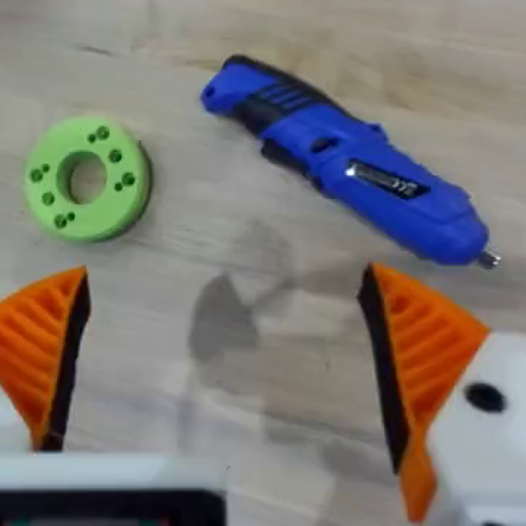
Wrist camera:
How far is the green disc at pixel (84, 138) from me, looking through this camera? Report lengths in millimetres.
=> About 380 mm from the camera.
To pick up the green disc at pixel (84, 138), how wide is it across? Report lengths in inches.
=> Best guess: 4 in.
